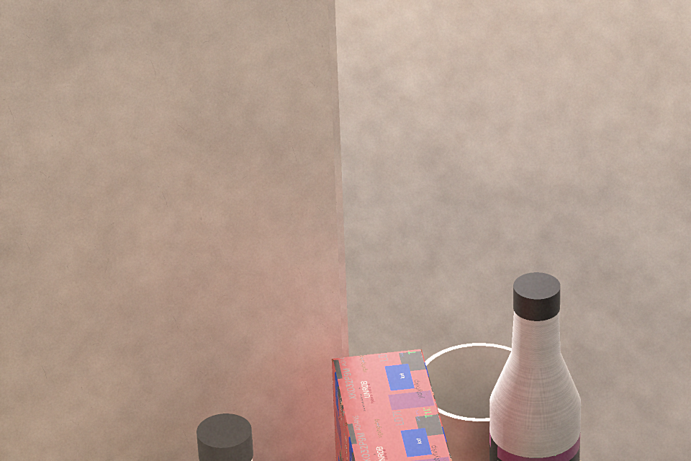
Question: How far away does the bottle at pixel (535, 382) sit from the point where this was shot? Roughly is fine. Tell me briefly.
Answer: Looks like 155 cm.

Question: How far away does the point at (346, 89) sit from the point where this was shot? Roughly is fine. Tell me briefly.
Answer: Looks like 203 cm.

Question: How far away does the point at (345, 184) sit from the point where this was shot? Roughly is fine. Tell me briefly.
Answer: Looks like 208 cm.

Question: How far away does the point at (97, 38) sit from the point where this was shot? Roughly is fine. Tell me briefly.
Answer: Looks like 138 cm.

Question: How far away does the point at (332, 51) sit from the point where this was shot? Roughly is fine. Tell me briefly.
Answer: Looks like 148 cm.

